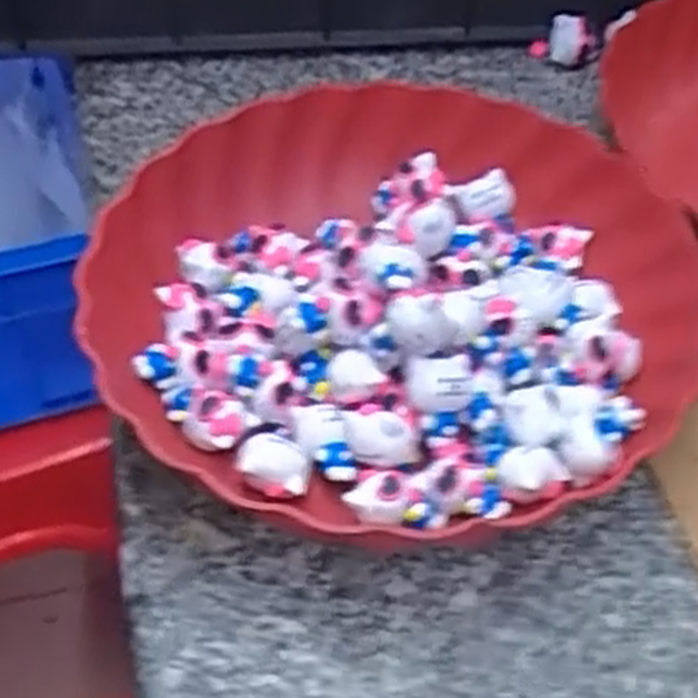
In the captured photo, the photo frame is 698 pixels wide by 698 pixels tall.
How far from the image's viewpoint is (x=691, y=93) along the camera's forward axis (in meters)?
0.565

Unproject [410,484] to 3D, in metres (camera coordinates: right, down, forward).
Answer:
(0.023, 0.051, 0.393)

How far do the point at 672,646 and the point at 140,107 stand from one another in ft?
1.293

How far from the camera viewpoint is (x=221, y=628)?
37.7 cm

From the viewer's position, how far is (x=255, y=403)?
1.386 feet

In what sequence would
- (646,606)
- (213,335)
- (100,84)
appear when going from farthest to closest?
(100,84), (213,335), (646,606)

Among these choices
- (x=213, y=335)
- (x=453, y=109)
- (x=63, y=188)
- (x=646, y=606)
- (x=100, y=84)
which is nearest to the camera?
(x=646, y=606)

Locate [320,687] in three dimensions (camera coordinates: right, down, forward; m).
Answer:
(-0.009, 0.116, 0.361)

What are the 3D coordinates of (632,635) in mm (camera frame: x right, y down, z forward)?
(103, 104, 372)

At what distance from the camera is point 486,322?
416 mm

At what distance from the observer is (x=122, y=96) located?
0.595m

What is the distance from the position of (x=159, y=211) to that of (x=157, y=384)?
3.37 inches

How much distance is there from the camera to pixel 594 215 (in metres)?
0.486

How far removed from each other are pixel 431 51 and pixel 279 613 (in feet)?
1.198

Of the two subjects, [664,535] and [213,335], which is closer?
[664,535]

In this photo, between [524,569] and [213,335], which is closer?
[524,569]

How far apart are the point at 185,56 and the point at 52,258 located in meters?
0.144

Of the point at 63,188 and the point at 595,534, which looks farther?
the point at 63,188

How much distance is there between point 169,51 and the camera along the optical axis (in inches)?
24.11

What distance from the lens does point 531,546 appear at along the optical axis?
0.396 metres

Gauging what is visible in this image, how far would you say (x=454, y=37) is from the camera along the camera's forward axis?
2.023 feet

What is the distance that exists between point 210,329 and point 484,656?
0.577 ft
